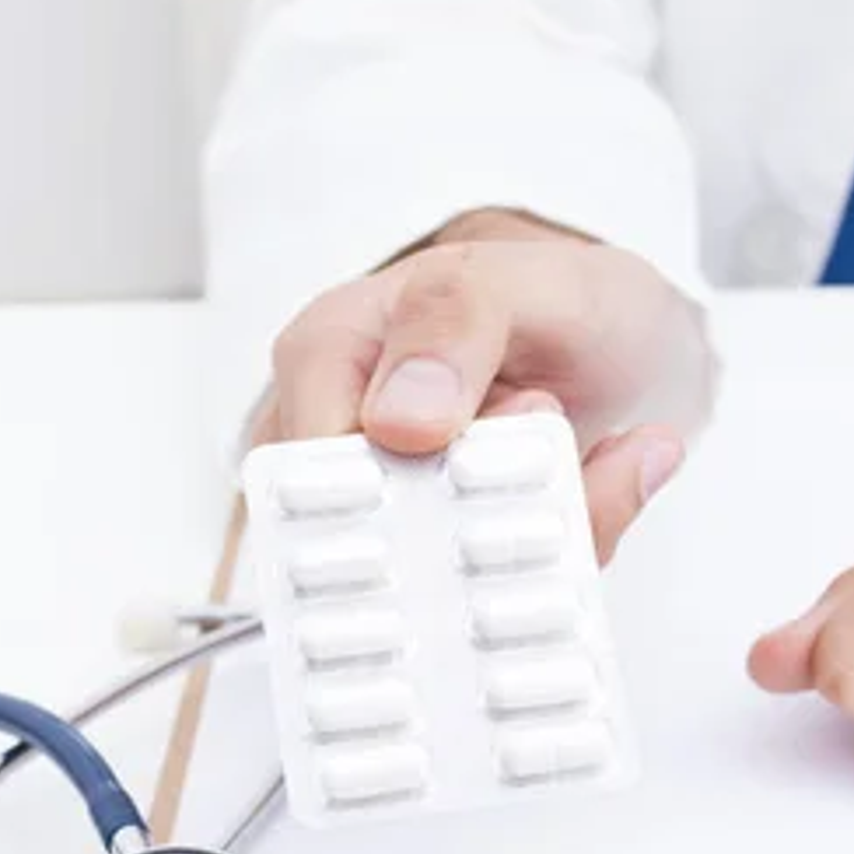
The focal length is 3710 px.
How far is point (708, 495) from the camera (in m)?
0.991
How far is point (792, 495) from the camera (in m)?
0.988
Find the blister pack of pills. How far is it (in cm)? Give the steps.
Pixel: (435, 624)
Opposite edges: (358, 435), (505, 803)
Span in pixels = √((505 - 358)² + (803 - 435)²) = 396 px
Physical span ≈ 8.5 cm
Distance from the camera = focal length × physical span / span in pixels = 3710 × 8.5 / 396 = 79.6 cm
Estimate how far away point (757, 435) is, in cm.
101.9
